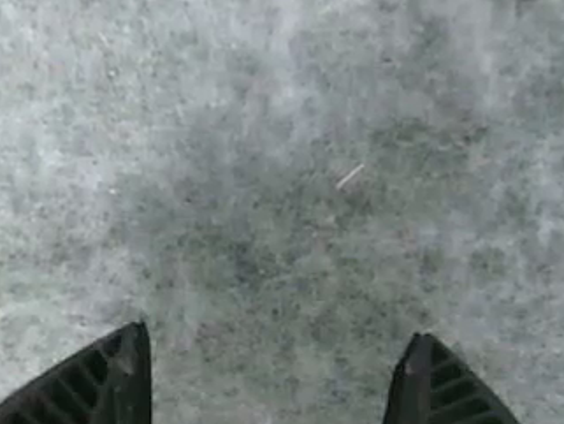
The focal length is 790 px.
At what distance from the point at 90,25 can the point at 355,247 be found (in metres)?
0.058

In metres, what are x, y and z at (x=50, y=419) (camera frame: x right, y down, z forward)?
(-0.031, 0.027, 0.102)

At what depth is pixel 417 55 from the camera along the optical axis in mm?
133

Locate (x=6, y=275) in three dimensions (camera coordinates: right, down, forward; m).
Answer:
(-0.047, 0.011, 0.131)

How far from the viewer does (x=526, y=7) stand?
13.4 cm

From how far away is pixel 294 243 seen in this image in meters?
0.133

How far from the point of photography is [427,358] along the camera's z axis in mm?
121

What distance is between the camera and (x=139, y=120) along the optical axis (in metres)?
0.131

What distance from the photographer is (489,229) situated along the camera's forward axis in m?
0.135

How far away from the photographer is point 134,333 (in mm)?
126

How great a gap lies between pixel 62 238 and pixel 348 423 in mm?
57

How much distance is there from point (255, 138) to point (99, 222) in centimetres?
3.0

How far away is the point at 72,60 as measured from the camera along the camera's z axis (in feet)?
0.429

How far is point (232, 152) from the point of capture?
0.132m

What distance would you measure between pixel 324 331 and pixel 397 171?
0.029 metres

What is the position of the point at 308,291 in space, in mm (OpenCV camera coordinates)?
(4, 13, 133)

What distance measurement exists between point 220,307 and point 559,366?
0.057 m
